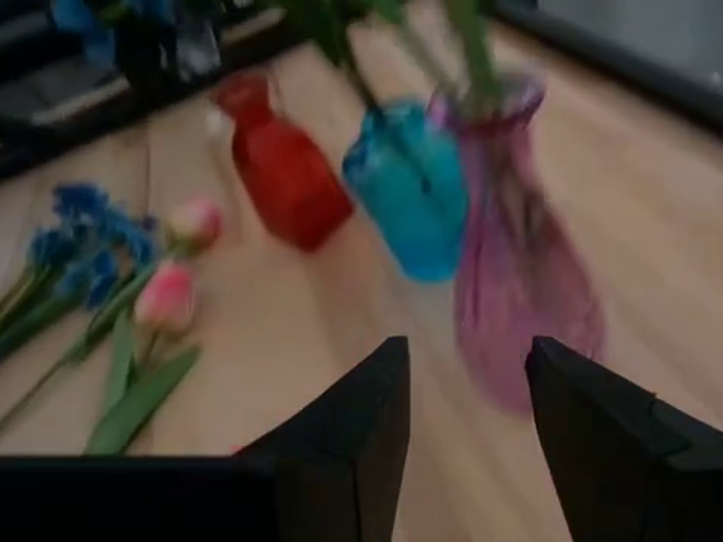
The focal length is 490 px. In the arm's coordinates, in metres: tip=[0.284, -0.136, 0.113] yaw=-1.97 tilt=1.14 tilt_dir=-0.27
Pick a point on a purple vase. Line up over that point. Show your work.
Purple vase: at (521, 286)
Where the gripper would land: (534, 523)
Gap right in the image ~ 0.012 m, after correcting for the viewing angle (in raw pixels, the point is left of the landing spot)
Gap up in the image ~ 0.062 m
Image right, in the arm's axes = (cos(yaw), sin(yaw)) = (cos(-1.97), sin(-1.97)) = (-0.389, -0.921)
Image up, in the arm's axes = (-sin(yaw), cos(yaw)) = (0.921, -0.389)
Move = gap right * image right + gap up * image up = 0.012 * (-0.389, -0.921) + 0.062 * (0.921, -0.389) = (0.052, -0.035) m
Goal = tip + move = (0.284, -0.136) + (0.052, -0.035) = (0.336, -0.171) m
Distance to move = sqrt(0.052**2 + (-0.035)**2) = 0.063 m
Lined up before the move (within 0.02 m)? 0.063 >= 0.02, so no
